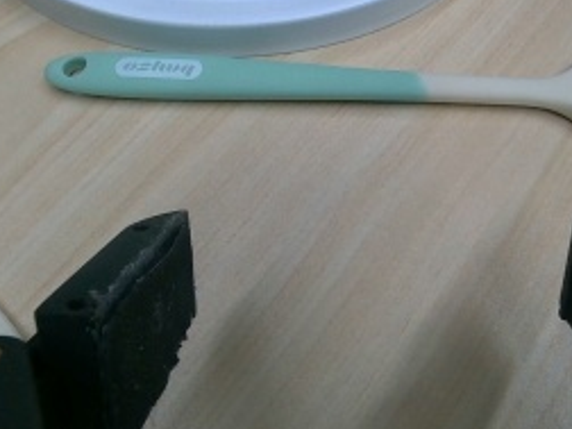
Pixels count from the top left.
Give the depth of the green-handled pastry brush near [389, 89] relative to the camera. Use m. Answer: 0.139 m
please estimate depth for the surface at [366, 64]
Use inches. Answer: 5.9 in
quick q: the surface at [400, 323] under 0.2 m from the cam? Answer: yes
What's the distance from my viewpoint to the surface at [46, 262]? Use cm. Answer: 13.0 cm
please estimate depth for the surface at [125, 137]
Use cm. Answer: 14.4 cm
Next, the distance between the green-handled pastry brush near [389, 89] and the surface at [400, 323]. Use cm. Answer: 6.6 cm
